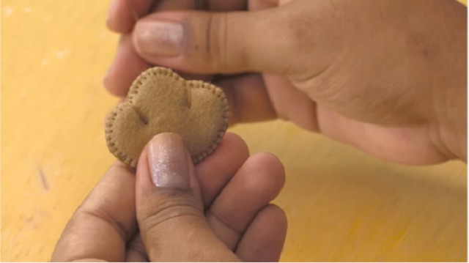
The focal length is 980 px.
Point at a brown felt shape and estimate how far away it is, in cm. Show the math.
Pixel: (167, 114)
Opposite edges: (105, 126), (227, 105)
Apparent size = sqrt((227 - 105)**2 + (126 - 105)**2) = 124 px
Real size ~ 3.8 cm
Depth = focal length * real size / apparent size = 980 * 3.8 / 124 = 30.0 cm
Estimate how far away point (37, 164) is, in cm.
37.8
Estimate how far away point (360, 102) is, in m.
0.335
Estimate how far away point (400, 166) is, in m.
0.375
